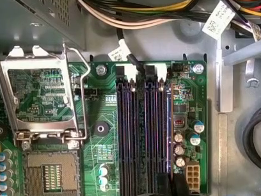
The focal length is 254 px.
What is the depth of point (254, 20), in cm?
17.1
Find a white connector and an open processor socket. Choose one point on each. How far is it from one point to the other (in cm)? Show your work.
White connector: at (192, 177), depth: about 18.5 cm
Open processor socket: at (48, 178), depth: about 19.0 cm
Difference across the image: about 10.9 cm
Depth difference = 19.0 - 18.5 = 0.5 cm
Total distance = sqrt(difference across the image^2 + depth difference^2) = sqrt(10.9^2 + 0.5^2) = 10.9 cm
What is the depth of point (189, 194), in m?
0.13
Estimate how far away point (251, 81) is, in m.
0.17
